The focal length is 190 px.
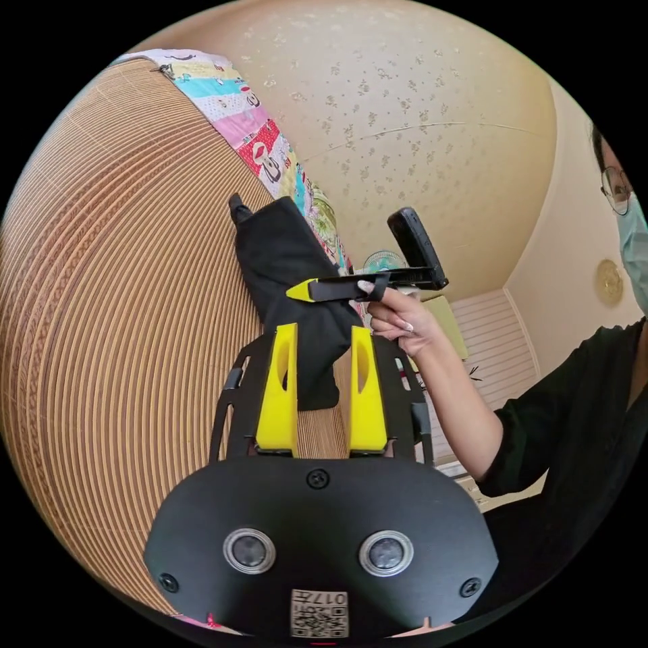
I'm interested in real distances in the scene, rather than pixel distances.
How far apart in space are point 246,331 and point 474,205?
2389 millimetres

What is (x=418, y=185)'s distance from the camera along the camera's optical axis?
4.206 ft

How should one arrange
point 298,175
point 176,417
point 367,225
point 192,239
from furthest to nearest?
point 367,225 → point 298,175 → point 192,239 → point 176,417

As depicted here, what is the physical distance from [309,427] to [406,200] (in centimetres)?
191.0

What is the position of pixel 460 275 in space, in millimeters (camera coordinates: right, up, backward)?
(2032, 865, -2421)

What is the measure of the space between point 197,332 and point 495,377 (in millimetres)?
3710

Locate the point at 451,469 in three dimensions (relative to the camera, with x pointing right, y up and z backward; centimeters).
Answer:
(172.4, -189.5, -188.4)

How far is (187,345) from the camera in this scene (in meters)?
0.223

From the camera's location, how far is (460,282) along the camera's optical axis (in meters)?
2.572

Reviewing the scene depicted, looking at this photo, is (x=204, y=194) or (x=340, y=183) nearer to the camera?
(x=204, y=194)

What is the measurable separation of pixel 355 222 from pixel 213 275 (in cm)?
172.3

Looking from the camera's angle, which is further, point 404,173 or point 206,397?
point 404,173

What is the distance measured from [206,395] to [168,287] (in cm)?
16.1

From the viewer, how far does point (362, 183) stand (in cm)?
128.6

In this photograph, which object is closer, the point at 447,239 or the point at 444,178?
the point at 444,178

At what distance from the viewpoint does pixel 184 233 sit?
24.1 cm

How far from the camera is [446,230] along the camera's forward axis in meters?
1.716

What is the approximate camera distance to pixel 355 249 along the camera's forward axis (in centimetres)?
196.7

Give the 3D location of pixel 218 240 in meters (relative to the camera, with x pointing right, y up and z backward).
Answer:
(-0.213, 0.178, -0.314)

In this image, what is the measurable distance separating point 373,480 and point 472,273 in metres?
3.373

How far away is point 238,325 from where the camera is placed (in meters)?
0.328

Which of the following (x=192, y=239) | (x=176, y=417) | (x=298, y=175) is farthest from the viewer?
(x=298, y=175)

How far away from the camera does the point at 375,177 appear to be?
1.236 metres
